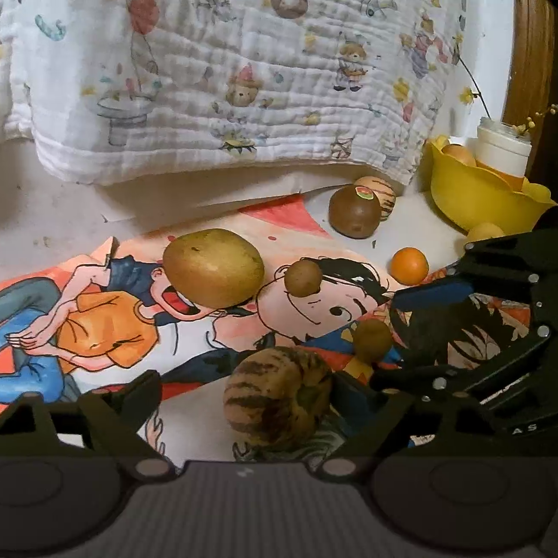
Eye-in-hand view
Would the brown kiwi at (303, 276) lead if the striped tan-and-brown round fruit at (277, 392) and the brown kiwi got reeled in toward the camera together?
No.

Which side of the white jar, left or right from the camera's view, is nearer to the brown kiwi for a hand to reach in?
Left.

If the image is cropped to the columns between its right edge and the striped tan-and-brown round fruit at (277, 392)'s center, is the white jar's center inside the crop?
Yes.

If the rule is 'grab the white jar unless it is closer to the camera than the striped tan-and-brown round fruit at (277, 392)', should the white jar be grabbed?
Yes.

